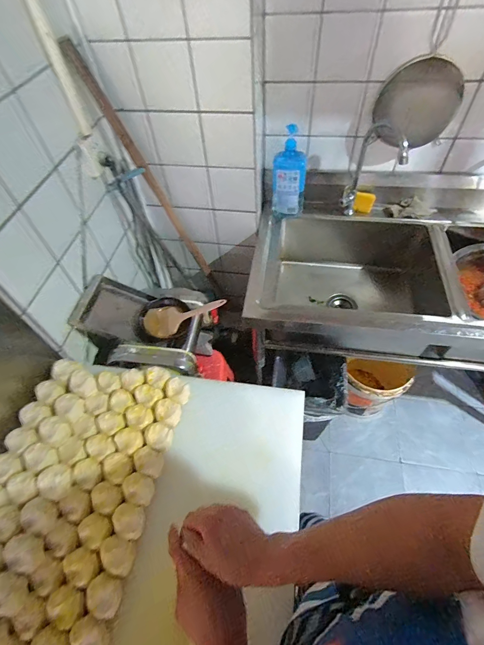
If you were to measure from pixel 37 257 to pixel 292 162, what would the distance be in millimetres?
789

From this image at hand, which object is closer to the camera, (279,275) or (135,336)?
(135,336)

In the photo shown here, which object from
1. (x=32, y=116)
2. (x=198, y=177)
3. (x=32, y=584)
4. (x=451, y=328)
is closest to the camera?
(x=32, y=584)

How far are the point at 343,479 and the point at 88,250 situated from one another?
1.31m

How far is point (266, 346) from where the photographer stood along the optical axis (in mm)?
1152

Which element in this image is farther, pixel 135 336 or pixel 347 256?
pixel 347 256

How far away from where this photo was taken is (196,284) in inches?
52.67

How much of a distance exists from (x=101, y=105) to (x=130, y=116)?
0.10m

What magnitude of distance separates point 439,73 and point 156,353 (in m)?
1.10

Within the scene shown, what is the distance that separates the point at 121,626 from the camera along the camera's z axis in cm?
50.7

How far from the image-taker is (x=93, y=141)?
0.84 metres

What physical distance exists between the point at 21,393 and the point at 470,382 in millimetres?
1810

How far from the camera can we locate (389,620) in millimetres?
339

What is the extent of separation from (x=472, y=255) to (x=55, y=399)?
1362 millimetres

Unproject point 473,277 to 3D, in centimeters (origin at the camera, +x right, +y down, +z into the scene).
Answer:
(82.9, -16.1, 115.5)

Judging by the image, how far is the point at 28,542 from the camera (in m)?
0.54

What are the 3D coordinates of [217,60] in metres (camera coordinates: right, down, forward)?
(-0.073, -0.788, 0.969)

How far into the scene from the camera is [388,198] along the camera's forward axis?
3.808ft

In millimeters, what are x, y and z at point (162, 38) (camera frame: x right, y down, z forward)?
(-189, -673, 764)

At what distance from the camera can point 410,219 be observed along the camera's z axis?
3.733ft

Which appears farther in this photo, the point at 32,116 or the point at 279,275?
the point at 279,275

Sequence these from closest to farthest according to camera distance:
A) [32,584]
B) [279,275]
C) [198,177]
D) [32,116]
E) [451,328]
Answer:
[32,584] < [32,116] < [451,328] < [198,177] < [279,275]

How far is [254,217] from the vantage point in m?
1.11
